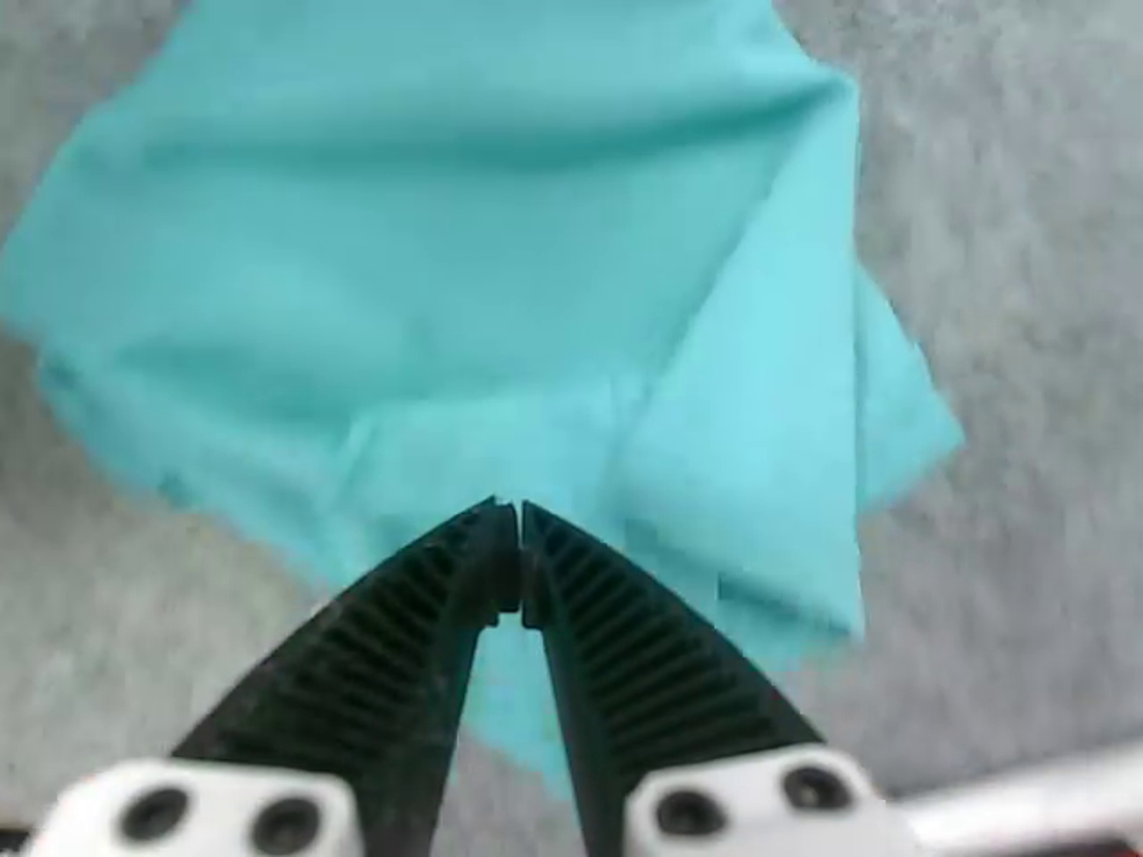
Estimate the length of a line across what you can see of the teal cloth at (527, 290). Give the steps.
Real size ≈ 19.4 cm
Edge pixels: (33, 199), (924, 363)
Size in pixels = √((924 − 33)² + (363 − 199)²) = 906 px
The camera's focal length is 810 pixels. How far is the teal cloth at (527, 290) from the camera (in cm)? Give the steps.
Distance from the camera = focal length × real size / size in pixels = 810 × 19.4 / 906 = 17.3 cm
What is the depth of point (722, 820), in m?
0.075
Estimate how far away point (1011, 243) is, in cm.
17.3
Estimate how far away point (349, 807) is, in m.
0.073
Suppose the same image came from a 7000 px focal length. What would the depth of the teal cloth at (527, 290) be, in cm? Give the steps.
Distance from the camera = focal length × real size / size in pixels = 7000 × 19.4 / 906 = 149.9 cm
